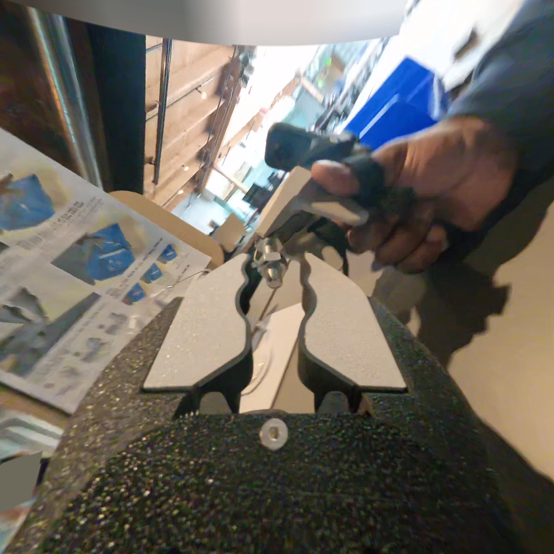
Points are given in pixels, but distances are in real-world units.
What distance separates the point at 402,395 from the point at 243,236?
88.81 inches

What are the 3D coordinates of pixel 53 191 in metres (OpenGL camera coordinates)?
(-0.351, 0.135, -0.365)

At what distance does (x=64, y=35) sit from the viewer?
5.342 feet

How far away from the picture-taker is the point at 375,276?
0.276 m

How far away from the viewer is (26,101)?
233.7 centimetres

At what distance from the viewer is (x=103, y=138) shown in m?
2.883

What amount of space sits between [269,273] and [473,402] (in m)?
0.137

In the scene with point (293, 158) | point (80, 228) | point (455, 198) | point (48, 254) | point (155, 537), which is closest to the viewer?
point (155, 537)

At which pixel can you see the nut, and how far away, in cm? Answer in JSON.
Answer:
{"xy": [271, 258], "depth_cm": 13.9}

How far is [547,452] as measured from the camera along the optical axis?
0.102 meters

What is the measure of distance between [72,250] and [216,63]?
6.213m

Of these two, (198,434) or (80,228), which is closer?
(198,434)

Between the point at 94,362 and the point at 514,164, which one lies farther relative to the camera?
the point at 94,362

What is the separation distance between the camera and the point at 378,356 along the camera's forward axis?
2.74 inches

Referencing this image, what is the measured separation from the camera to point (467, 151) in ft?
0.506

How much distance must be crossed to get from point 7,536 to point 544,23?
563.7cm

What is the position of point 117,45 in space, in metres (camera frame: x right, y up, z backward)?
(-1.364, 1.972, -1.982)

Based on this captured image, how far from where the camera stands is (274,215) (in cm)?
14.3
